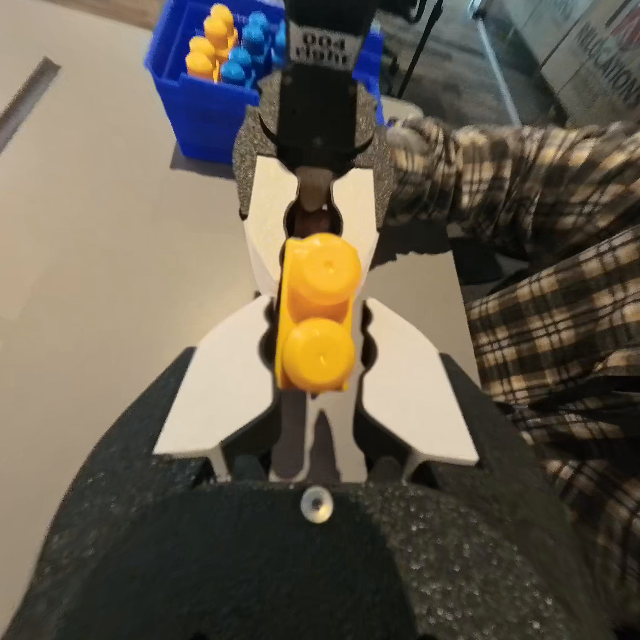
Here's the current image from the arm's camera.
Depth estimate for the spot at pixel <183, 33>, please. Reply in plain English. -> The camera sees the spot at pixel <183, 33> at a depth of 34.6 cm.
Now determine: the spot at pixel <433, 60> or the spot at pixel <211, 68>, which is farther from the camera? Reply in plain English. -> Seen from the camera, of the spot at pixel <433, 60> and the spot at pixel <211, 68> the further one is the spot at pixel <433, 60>.
The spot at pixel <211, 68> to the spot at pixel <220, 488>, how far? Reply in plain English. -> The actual distance between the spot at pixel <211, 68> and the spot at pixel <220, 488> is close to 40.8 cm.
Which is further into the scene, the spot at pixel <520, 520> or the spot at pixel <586, 420>? Reply in plain English. -> Checking the spot at pixel <520, 520> against the spot at pixel <586, 420>, the farther from the camera turns out to be the spot at pixel <586, 420>.
